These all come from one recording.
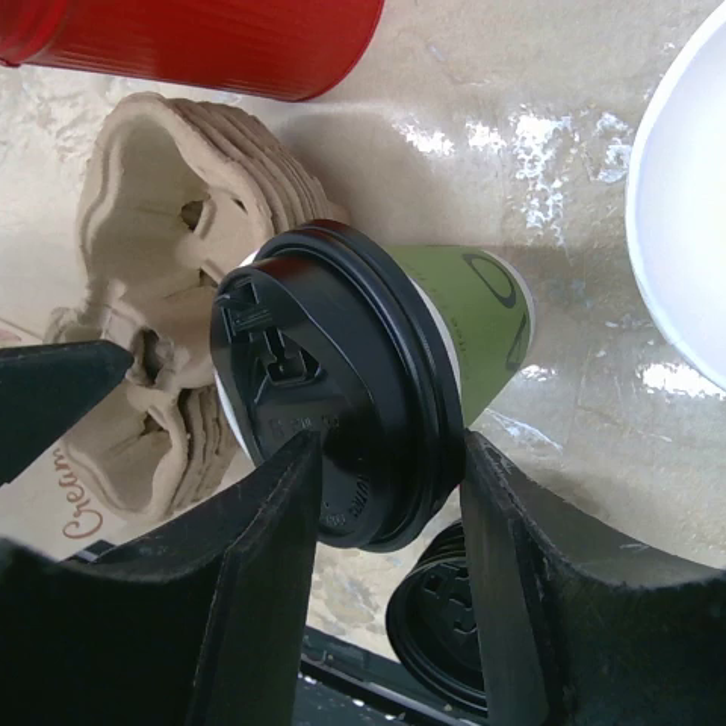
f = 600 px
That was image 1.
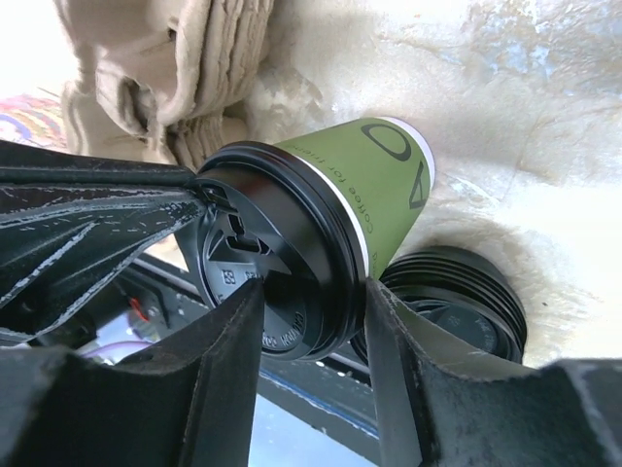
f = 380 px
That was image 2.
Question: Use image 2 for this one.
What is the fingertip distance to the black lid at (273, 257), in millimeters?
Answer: About 24 millimetres from the black lid at (273, 257).

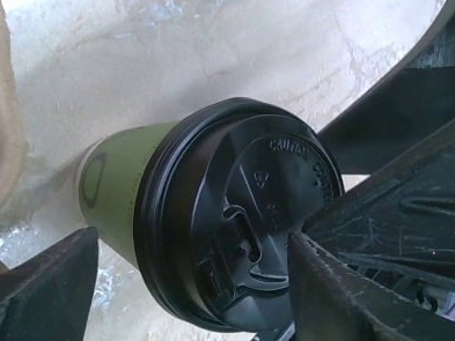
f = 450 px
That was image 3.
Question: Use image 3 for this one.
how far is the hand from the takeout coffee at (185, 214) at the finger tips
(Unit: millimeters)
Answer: About 11 millimetres from the takeout coffee at (185, 214).

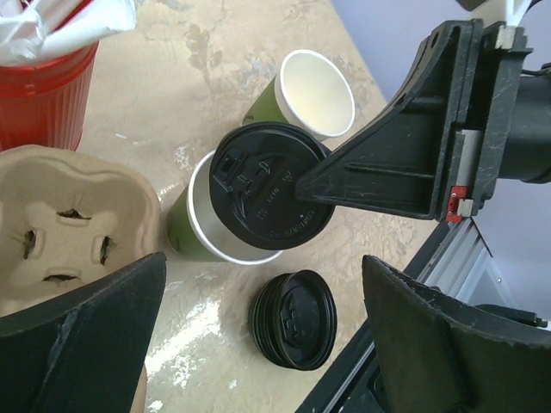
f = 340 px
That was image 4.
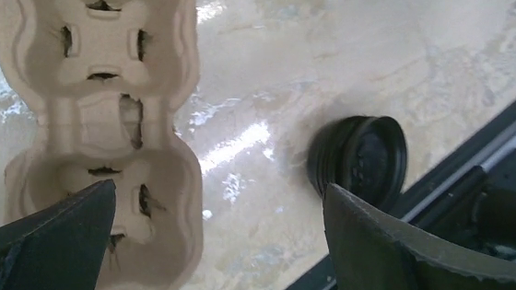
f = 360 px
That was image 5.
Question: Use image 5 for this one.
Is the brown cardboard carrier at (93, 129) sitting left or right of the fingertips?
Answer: That's left.

